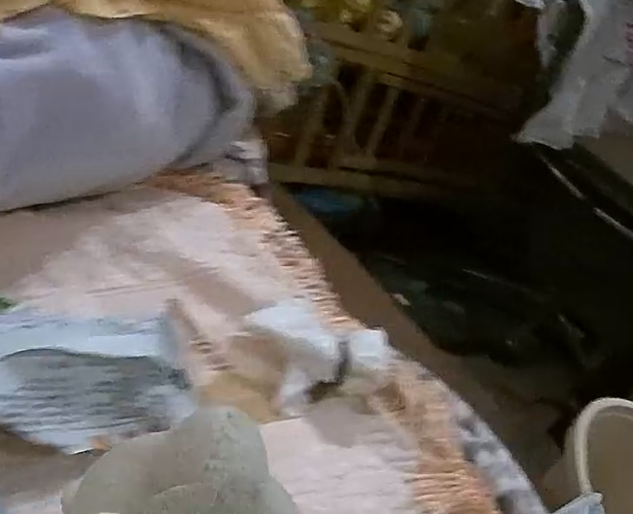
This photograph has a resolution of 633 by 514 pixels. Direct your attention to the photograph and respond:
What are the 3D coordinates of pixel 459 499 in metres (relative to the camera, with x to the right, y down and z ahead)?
(0.082, 0.124, 0.297)

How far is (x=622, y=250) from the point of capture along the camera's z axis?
1326mm

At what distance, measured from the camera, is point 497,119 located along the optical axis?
4.764ft

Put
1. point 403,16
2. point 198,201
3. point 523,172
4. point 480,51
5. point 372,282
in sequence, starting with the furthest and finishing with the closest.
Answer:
point 523,172 > point 480,51 > point 403,16 > point 372,282 > point 198,201

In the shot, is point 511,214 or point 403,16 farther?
point 511,214

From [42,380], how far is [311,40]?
2.976 feet

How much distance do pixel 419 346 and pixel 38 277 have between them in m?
0.27

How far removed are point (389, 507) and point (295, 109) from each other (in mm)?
954

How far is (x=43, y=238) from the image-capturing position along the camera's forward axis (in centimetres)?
36.6

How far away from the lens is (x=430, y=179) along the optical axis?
147.0 centimetres

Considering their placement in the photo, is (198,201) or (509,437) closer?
(198,201)

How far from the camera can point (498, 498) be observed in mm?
308

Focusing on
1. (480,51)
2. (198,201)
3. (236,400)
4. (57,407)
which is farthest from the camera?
(480,51)

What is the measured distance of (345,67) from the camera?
1.14 m

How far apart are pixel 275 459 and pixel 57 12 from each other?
0.985 feet

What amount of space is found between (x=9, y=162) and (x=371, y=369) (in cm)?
24.3

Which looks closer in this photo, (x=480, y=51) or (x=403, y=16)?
(x=403, y=16)

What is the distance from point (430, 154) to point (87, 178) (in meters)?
1.14

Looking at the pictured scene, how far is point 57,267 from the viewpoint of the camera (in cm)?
35.3

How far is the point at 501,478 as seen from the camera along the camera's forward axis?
12.43 inches

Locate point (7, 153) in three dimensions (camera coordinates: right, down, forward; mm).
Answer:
(-174, -68, 314)

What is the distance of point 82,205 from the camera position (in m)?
0.41

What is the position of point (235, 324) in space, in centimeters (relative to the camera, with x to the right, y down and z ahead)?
(-4.9, 4.1, 36.2)
